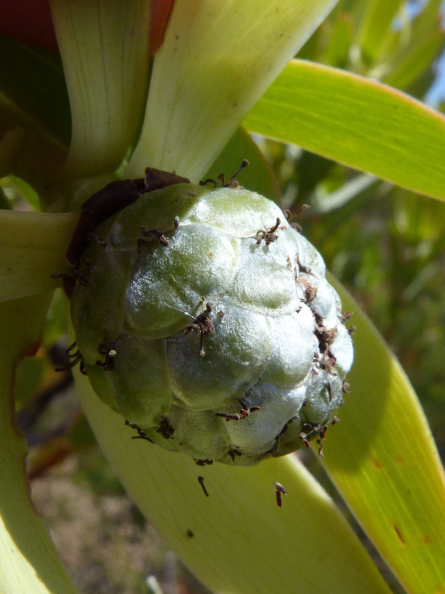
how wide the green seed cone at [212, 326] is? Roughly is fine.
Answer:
0.03 m
